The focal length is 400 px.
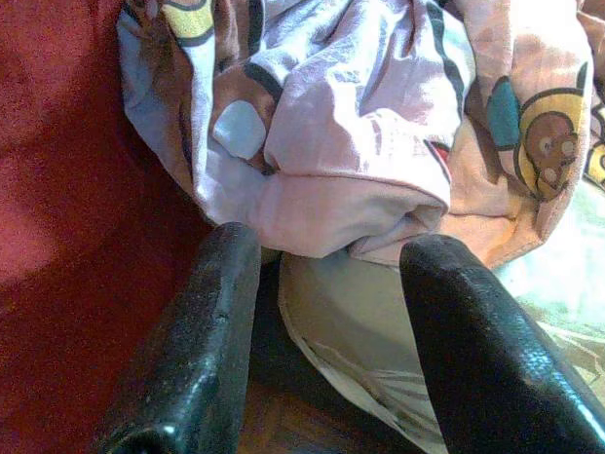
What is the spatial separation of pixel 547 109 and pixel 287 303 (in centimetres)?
25.7

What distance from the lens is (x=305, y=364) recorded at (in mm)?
433

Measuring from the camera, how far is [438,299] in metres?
0.080

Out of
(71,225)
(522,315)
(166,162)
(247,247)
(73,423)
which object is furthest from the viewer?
(73,423)

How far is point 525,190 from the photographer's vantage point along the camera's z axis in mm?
279

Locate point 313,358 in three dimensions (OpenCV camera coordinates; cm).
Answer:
(1.0, 13.2, 39.2)

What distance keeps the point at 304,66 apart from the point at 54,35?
14.4cm

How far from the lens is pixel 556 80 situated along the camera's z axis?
0.826 feet

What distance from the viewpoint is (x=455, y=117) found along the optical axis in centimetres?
26.8

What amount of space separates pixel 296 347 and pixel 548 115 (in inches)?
12.35

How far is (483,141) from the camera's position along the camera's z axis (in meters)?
0.301

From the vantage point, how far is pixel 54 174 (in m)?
0.196

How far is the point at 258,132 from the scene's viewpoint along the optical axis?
256 millimetres

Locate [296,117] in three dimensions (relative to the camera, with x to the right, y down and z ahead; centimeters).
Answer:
(-0.4, -6.8, 24.3)

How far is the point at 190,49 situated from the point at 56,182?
0.317 feet

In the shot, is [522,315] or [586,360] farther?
[586,360]

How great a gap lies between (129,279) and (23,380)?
9.3 centimetres

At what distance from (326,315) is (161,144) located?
179 mm

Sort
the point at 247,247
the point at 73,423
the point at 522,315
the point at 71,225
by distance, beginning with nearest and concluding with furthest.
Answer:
the point at 522,315, the point at 247,247, the point at 71,225, the point at 73,423

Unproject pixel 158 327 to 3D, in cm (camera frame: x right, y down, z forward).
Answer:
(-2.4, 1.6, 6.4)

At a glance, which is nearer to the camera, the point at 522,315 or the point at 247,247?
the point at 522,315

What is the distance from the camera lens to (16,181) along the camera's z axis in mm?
175

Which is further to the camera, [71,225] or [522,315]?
[71,225]
